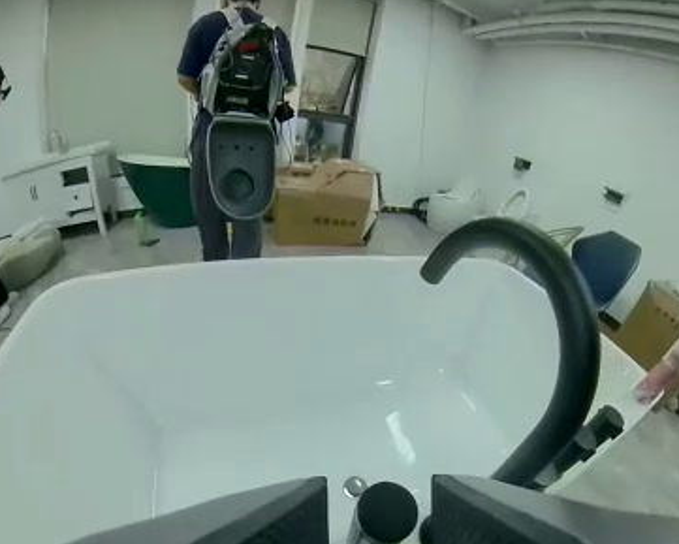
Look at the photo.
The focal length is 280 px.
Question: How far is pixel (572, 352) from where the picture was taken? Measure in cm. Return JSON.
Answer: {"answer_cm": 11.8}

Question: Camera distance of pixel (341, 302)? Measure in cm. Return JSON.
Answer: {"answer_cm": 83.7}

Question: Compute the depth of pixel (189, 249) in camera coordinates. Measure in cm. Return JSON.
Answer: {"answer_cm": 215.4}

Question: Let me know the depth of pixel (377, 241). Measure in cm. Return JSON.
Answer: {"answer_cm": 272.4}

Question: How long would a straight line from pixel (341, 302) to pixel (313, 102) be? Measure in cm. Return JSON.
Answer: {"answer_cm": 322.8}

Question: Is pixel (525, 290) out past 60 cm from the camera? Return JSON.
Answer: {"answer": true}

